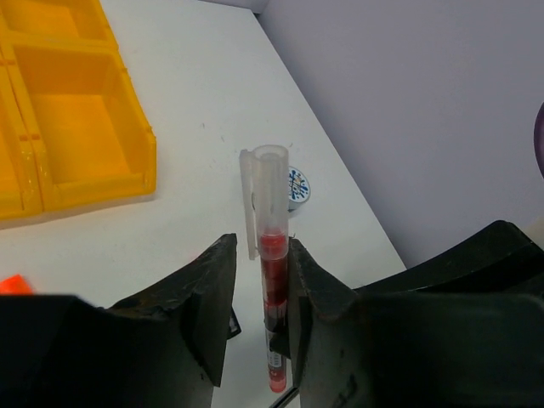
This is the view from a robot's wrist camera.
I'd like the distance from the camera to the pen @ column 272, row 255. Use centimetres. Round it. Roughly 12 cm.
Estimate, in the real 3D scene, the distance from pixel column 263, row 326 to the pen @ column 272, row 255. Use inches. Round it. roughly 14 in
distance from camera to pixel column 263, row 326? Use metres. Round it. Its depth is about 0.44 m.
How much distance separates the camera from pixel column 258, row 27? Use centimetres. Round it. Maybe 77 cm.
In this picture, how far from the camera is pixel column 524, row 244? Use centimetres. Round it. Roughly 14 cm.
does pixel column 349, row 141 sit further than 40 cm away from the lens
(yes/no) yes
